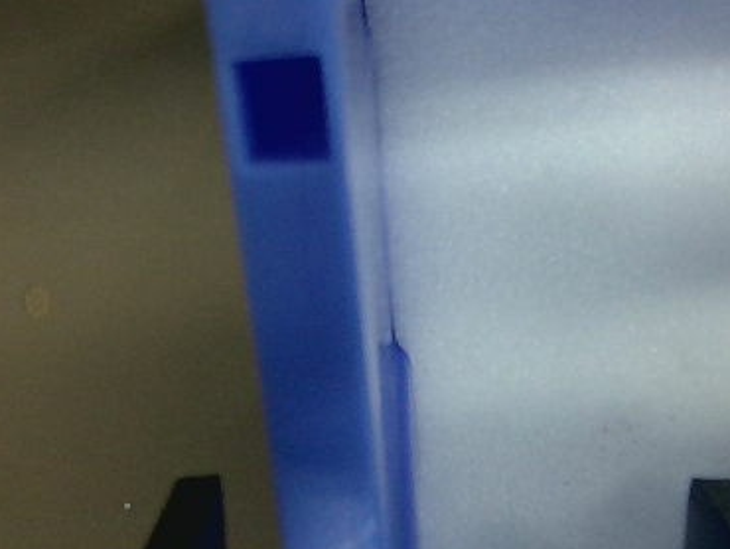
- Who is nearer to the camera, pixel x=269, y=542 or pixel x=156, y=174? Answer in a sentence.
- In this photo, of pixel x=269, y=542 and pixel x=156, y=174, the one closer to the camera is pixel x=156, y=174.
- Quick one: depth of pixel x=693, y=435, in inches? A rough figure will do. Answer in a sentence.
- The depth of pixel x=693, y=435 is 9 inches.
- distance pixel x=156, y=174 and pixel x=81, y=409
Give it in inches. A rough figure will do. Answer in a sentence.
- The vector from pixel x=156, y=174 to pixel x=81, y=409 has a length of 3 inches.
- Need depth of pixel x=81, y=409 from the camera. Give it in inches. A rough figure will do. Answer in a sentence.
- The depth of pixel x=81, y=409 is 10 inches.
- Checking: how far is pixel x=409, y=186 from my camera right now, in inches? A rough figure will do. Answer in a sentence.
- From the viewpoint of this photo, pixel x=409, y=186 is 8 inches away.
